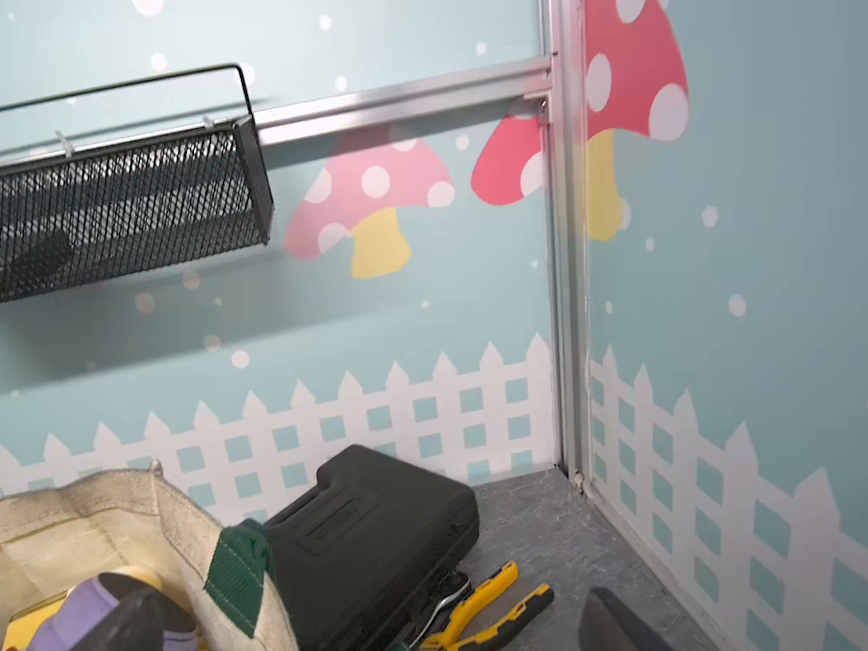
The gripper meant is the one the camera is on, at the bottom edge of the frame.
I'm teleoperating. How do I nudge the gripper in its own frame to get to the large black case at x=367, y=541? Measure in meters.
Left 0.009 m / down 0.264 m / forward 0.272 m

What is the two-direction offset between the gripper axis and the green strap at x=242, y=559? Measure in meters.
Left 0.070 m / down 0.114 m

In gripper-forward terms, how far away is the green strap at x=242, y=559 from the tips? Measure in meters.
About 0.118 m

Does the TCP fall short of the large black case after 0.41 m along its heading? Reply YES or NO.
NO

